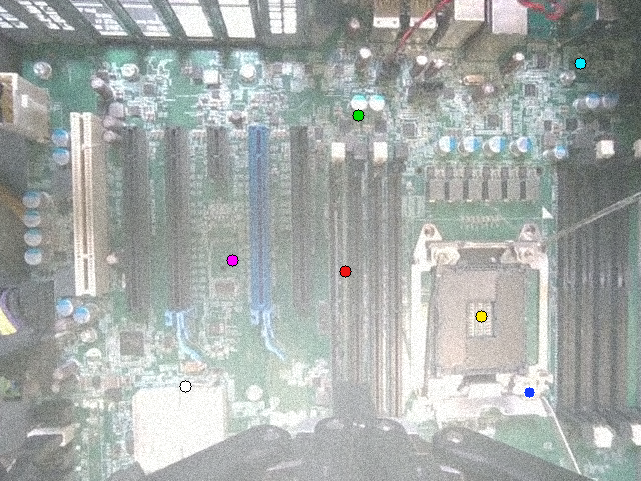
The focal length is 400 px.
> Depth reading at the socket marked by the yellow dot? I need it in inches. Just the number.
8.3
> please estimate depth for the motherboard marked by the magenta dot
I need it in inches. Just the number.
8.0
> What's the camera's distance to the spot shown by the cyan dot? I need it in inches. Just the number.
8.4
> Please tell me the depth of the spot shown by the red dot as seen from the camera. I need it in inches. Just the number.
8.1
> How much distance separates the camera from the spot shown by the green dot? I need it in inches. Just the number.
8.1
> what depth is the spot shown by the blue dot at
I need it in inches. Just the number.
8.3
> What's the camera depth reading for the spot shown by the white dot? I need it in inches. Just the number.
7.8
